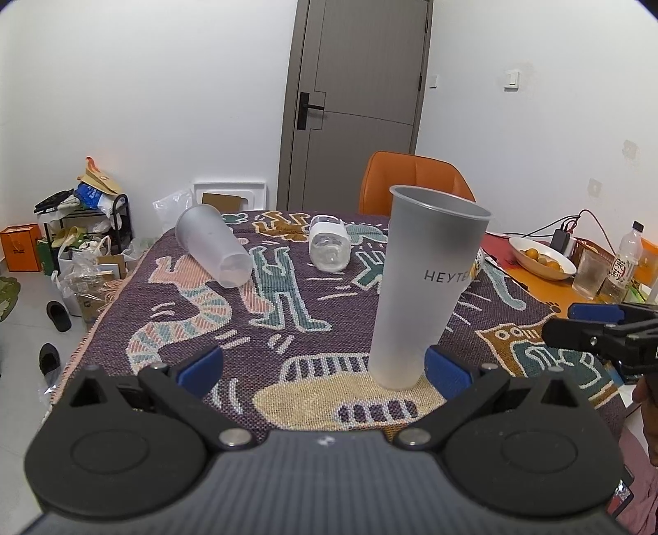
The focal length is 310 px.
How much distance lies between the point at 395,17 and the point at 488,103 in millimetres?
919

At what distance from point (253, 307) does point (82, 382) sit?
0.308m

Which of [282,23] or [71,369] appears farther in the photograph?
[282,23]

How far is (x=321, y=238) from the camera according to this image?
0.458 metres

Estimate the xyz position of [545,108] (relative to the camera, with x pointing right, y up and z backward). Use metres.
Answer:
(0.844, 0.640, -0.813)

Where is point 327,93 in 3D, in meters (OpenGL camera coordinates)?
(0.011, 1.081, -1.594)

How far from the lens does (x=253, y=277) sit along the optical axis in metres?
0.434

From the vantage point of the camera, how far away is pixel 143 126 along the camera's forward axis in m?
1.443

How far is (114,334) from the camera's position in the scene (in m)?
0.287

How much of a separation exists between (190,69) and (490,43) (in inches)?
63.82

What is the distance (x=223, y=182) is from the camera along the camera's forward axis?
1729 millimetres

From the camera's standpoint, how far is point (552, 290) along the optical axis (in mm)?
539

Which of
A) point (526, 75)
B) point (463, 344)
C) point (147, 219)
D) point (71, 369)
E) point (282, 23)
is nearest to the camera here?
point (71, 369)

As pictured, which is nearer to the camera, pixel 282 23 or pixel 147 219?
pixel 282 23

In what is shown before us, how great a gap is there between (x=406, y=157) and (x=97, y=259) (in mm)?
1390

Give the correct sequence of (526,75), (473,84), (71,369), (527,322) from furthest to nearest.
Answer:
(473,84), (526,75), (527,322), (71,369)

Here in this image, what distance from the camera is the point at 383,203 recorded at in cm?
95.5

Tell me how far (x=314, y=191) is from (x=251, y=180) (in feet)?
1.312

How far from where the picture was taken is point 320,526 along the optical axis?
0.036 m

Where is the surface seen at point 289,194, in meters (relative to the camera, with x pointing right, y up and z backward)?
(-0.228, 0.503, -1.861)

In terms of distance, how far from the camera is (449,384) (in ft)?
0.362

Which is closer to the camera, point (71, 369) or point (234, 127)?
point (71, 369)

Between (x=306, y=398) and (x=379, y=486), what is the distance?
231mm
